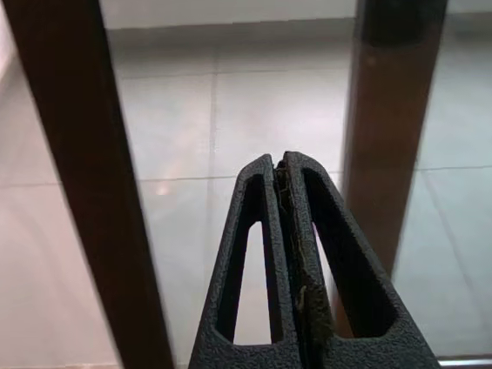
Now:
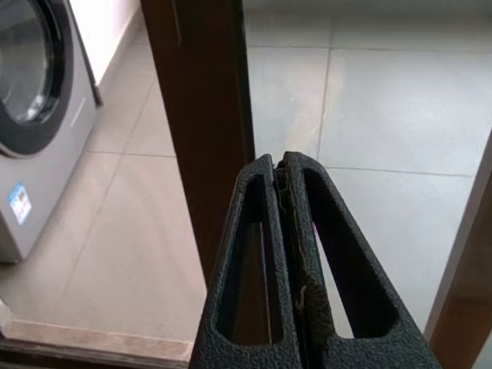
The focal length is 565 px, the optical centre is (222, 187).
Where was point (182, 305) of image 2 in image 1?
[76, 329]
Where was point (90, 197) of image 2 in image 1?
out of view
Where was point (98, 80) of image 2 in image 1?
out of view
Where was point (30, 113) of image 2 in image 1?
out of view
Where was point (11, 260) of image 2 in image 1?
out of view
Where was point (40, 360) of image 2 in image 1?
out of view
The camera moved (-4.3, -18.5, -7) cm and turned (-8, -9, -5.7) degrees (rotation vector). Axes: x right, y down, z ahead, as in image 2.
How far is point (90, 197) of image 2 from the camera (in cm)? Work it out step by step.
Same point in image 1: out of view, so can't triangulate
Depth by eye ≈ 167.8 cm
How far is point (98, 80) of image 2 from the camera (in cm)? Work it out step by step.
Same point in image 1: out of view, so can't triangulate
Depth by eye ≈ 190.8 cm
